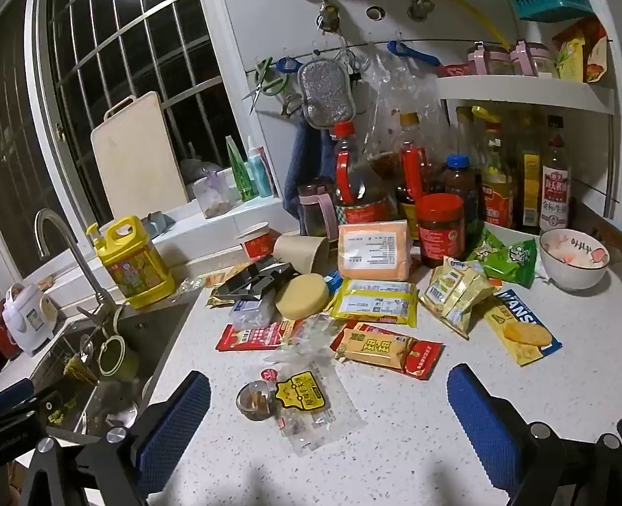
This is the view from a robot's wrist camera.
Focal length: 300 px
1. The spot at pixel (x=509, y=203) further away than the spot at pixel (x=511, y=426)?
Yes
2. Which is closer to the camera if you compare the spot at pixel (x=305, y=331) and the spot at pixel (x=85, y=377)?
The spot at pixel (x=305, y=331)
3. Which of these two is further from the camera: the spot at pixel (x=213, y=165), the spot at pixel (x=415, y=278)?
The spot at pixel (x=213, y=165)
